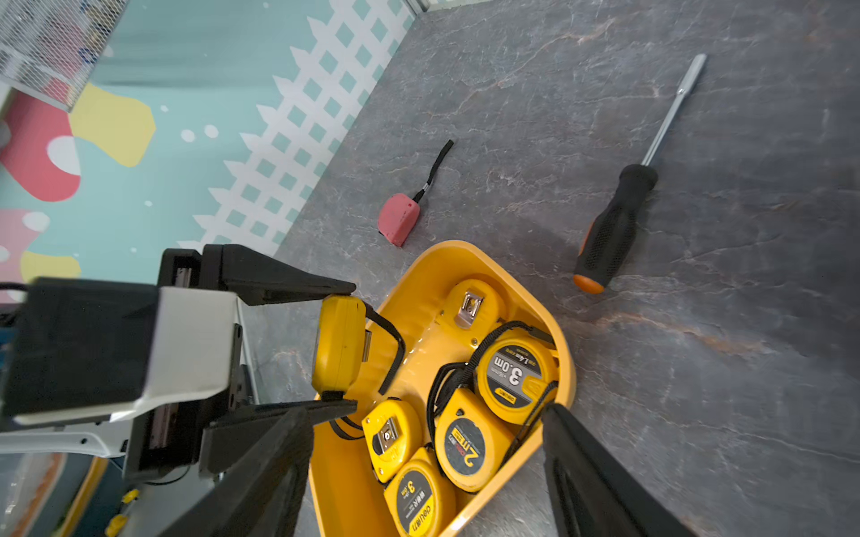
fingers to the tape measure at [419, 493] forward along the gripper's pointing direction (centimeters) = 7.4
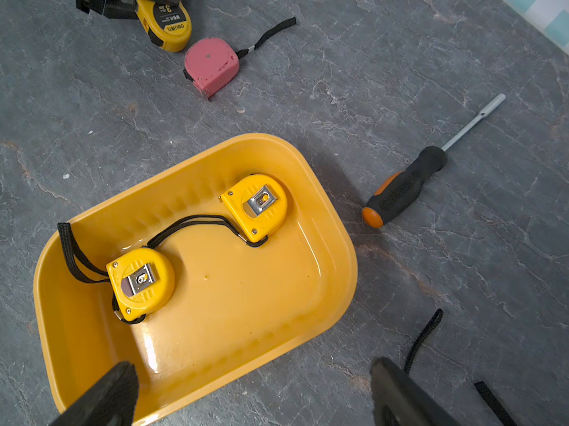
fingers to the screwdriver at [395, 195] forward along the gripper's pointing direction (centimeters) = 16.9
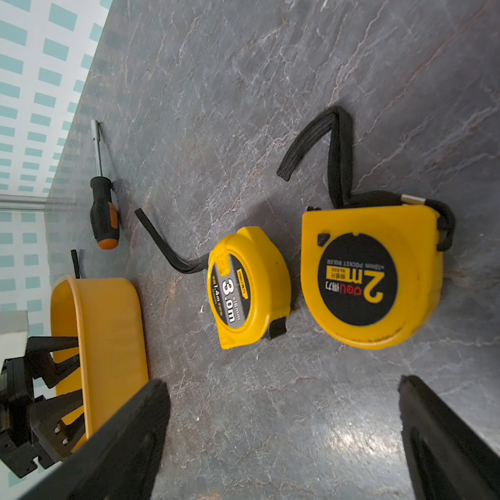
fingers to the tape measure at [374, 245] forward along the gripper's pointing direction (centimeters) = 3.5
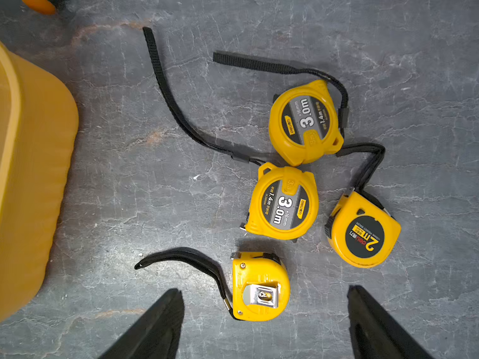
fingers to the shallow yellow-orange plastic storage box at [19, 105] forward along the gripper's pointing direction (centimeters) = 9.2
